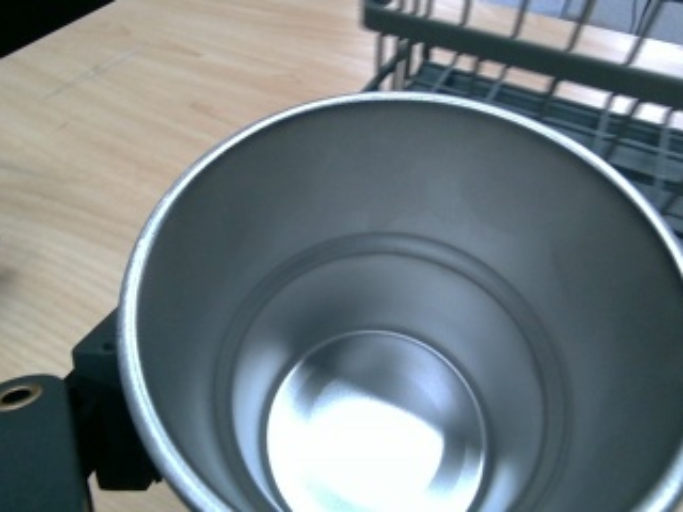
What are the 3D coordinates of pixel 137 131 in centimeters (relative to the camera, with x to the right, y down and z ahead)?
(-12.6, -7.7, 28.8)

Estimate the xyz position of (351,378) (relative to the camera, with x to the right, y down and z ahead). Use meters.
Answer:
(0.002, 0.029, 0.109)

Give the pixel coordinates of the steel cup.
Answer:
(419,310)

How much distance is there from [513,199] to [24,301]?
22.1 centimetres

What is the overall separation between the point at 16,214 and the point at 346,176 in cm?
23.6

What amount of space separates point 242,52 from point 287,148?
310 millimetres

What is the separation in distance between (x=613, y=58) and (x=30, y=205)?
40.3cm

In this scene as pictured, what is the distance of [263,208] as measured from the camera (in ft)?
0.26

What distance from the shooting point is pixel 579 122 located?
0.918 feet

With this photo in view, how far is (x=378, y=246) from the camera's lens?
9.5 cm

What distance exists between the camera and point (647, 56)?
0.35 metres

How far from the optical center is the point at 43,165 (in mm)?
269

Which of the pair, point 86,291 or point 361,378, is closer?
point 361,378

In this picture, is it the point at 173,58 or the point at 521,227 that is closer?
the point at 521,227

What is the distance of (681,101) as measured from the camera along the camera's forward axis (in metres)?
0.14

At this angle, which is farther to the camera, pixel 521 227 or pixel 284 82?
pixel 284 82

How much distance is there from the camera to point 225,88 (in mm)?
318

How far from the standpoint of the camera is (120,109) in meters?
0.30
